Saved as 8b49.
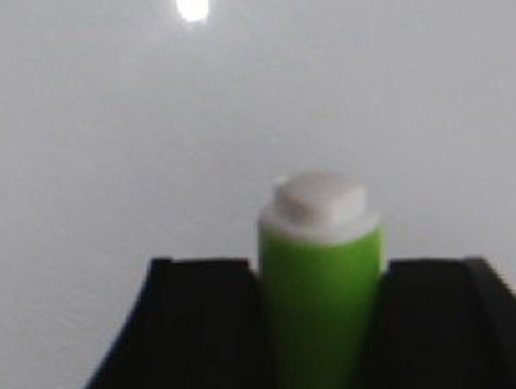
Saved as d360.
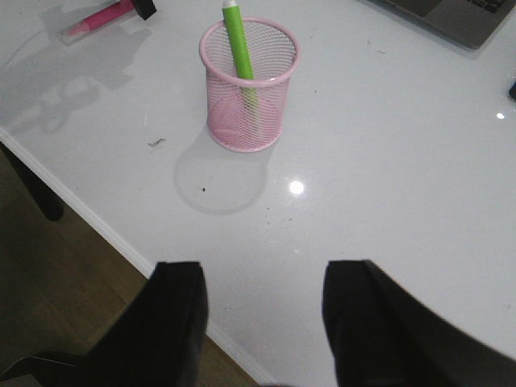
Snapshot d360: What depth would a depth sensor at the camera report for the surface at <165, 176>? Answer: approximately 39.0 cm
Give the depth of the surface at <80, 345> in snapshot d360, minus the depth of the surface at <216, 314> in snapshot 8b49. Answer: 90.7 cm
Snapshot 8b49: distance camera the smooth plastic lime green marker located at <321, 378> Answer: approximately 10.8 cm
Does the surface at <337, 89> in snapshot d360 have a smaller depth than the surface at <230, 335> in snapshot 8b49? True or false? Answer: false
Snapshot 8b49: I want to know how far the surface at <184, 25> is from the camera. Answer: approximately 32.7 cm
